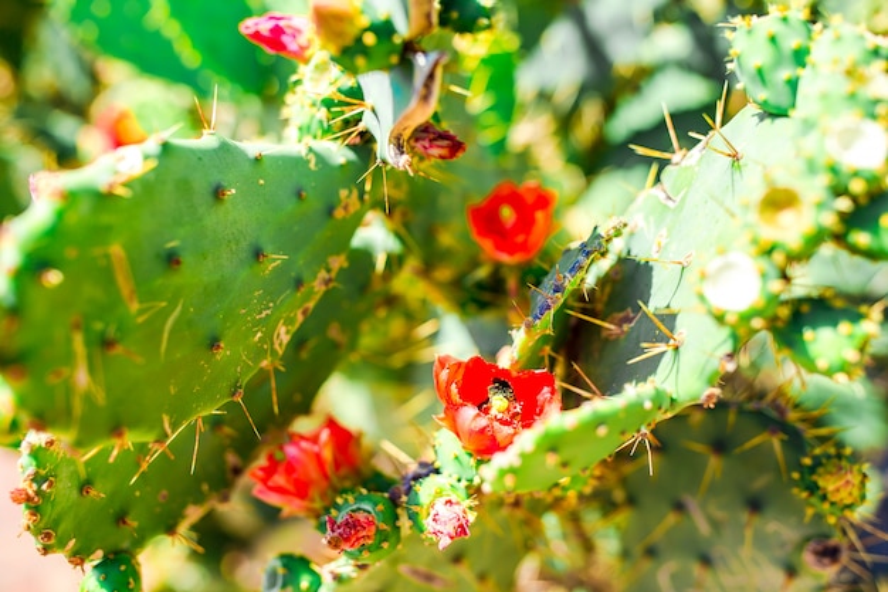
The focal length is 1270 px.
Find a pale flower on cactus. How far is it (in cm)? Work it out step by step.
Position in the image: (448, 520)
Opposite edges: (436, 540), (461, 500)
Span in the image = √((461 - 436)² + (540 - 500)²) = 47 px
True span ≈ 2.1 cm
Distance from the camera = focal length × true span / span in the image = 1270 × 2.1 / 47 = 56.7 cm
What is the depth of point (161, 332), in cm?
53.6
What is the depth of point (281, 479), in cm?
63.4
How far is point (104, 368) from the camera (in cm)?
51.6
